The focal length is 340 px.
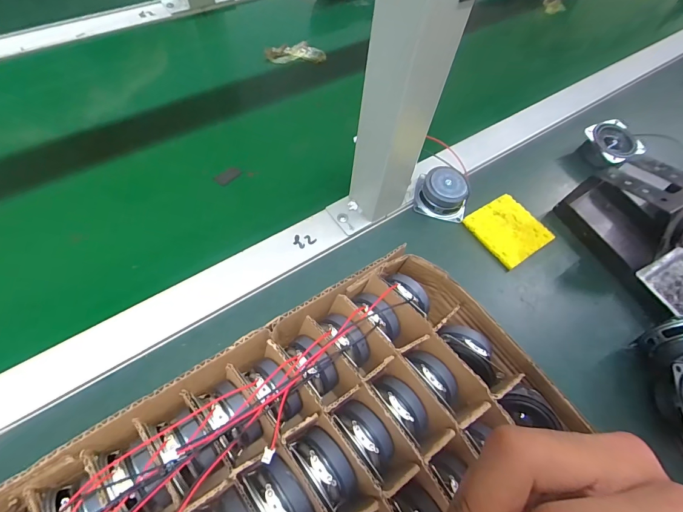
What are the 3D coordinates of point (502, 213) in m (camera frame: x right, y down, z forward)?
(0.164, -0.043, 0.351)

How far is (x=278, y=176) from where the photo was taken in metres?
0.368

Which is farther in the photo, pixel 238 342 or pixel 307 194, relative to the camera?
pixel 307 194

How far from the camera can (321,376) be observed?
0.751ft

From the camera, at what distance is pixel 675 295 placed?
0.317m

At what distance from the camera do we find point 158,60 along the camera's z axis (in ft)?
1.717

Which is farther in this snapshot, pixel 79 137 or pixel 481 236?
pixel 79 137

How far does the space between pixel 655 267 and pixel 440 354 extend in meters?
0.243

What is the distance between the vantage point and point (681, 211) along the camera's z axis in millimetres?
281

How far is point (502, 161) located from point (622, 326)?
20.4 cm

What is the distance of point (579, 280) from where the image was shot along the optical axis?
1.077ft

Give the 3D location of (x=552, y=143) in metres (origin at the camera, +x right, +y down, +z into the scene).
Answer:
(0.255, -0.137, 0.417)

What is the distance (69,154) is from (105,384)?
26.6 cm

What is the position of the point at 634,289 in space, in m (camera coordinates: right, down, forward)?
(0.263, 0.030, 0.309)

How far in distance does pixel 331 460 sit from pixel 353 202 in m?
0.224

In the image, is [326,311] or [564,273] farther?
[564,273]

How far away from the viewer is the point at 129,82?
1.700ft

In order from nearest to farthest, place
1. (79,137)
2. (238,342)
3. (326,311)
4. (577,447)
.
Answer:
(577,447) → (238,342) → (326,311) → (79,137)

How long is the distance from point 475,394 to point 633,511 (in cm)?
12.2

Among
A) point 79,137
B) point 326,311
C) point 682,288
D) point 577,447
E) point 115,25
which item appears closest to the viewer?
point 577,447

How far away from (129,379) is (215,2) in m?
0.538

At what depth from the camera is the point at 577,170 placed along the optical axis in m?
0.403

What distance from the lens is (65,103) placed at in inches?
19.16
